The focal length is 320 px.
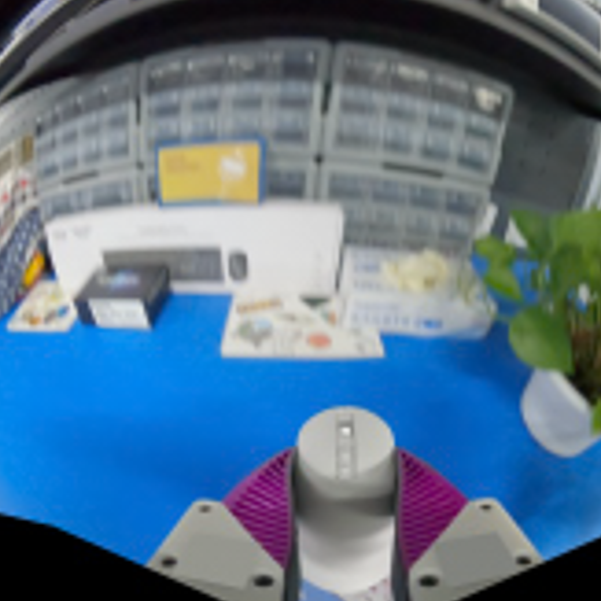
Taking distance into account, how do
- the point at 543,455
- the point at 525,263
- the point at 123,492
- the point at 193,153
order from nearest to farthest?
the point at 123,492
the point at 543,455
the point at 193,153
the point at 525,263

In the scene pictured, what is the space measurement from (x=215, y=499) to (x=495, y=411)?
33.0 cm

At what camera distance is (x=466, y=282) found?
43.0cm

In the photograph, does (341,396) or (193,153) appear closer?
(341,396)

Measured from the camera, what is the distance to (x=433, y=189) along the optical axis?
454mm

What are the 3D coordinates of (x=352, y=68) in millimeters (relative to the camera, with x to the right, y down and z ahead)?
(57, -318, 347)

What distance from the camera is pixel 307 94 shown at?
37.7 cm

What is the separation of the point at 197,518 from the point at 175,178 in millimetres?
410

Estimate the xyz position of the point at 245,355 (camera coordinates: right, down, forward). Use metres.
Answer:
(-0.069, 0.067, 0.393)

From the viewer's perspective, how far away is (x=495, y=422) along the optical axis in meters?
0.309

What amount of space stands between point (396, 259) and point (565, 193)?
21.15 inches

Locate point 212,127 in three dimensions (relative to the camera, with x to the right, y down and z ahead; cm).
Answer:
(-13.6, -25.6, 41.3)

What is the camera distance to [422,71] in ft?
1.109

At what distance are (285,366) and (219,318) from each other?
0.428 ft

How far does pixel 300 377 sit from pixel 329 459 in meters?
0.253

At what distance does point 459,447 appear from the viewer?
0.286 meters

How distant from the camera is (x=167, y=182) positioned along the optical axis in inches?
15.51

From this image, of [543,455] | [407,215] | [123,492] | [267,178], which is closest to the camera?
[123,492]

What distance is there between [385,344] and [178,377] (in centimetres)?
26.8

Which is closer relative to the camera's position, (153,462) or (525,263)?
(153,462)

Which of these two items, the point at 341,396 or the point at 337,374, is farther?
the point at 337,374

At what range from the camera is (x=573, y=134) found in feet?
1.495

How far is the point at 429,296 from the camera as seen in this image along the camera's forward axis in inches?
15.63
